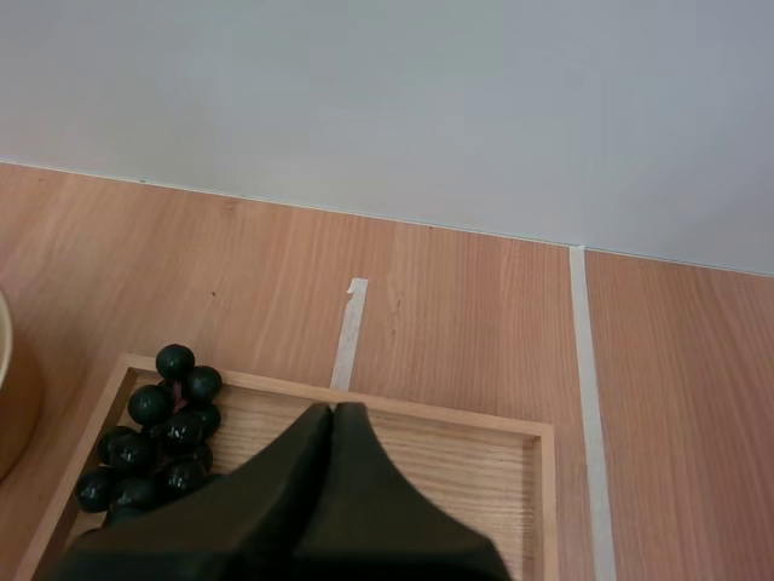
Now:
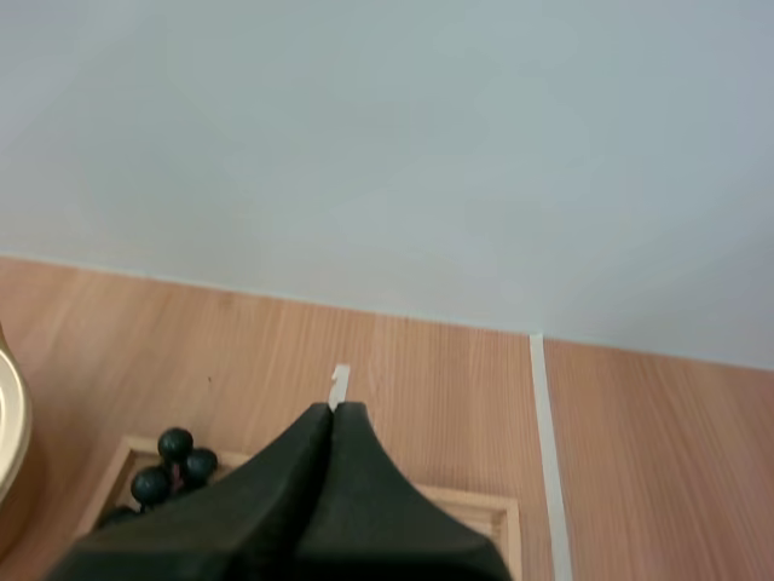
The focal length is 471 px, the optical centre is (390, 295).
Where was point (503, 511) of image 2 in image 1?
[537, 436]
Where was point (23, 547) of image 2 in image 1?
[27, 464]
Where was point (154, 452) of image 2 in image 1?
[153, 370]
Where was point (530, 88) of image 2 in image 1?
out of view
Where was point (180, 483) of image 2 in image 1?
[182, 403]
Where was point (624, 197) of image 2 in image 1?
[709, 66]
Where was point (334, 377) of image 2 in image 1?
[350, 291]
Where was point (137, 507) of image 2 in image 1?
[138, 428]
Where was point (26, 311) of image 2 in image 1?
[12, 221]
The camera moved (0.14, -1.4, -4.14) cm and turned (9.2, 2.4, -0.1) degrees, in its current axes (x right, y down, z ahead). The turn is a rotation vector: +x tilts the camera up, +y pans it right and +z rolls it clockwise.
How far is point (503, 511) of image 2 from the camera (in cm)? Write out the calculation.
Match in image 1: (537, 436)
Lens distortion: small
With the camera's turn undone = (537, 436) rotated by (-9.2, -2.4, 0.1) degrees = (524, 521)
Disparity in x = 524 − 503 = 21 px
Pixels from centre = 524 − 390 = 134 px
Depth = (focal length × move right − pixels from centre × move ahead) ÷ disparity = (471 × 0.14 − 134 × (-4.14)) ÷ 21 = (65.94 − (-554.76)) ÷ 21 = 620.7 ÷ 21 = 29.6 cm
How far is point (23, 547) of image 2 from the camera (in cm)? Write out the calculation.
Match in image 1: (27, 464)
Lens distortion: small
With the camera's turn undone = (27, 464) rotated by (-9.2, -2.4, 0.1) degrees = (-36, 563)
Disparity in x = -36 − 23 = -59 px
Pixels from centre = -36 − 390 = -426 px
Depth = (focal length × move right − pixels from centre × move ahead) ÷ disparity = (471 × 0.14 − (-426) × (-4.14)) ÷ (-59) = (65.94 − 1763.64) ÷ (-59) = -1697.7 ÷ (-59) = 28.8 cm
